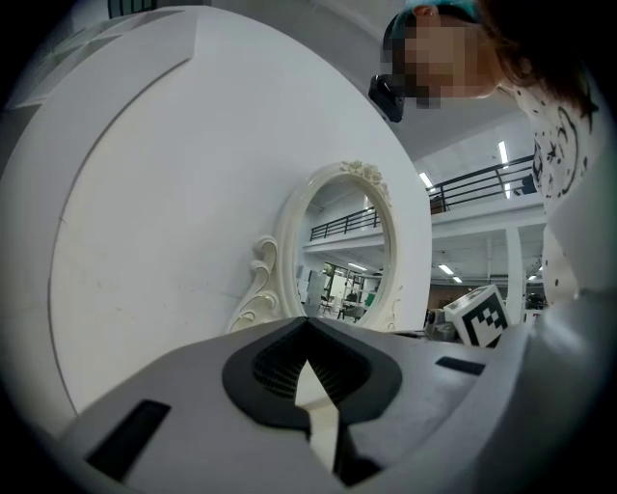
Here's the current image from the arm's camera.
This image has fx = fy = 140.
the depth at the white wall near [193, 193]? If something is missing from the image, reply 'NOT_FOUND'.

29.8 centimeters

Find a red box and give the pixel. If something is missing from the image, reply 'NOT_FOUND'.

NOT_FOUND

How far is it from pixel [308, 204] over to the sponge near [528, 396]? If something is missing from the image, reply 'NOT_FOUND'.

NOT_FOUND

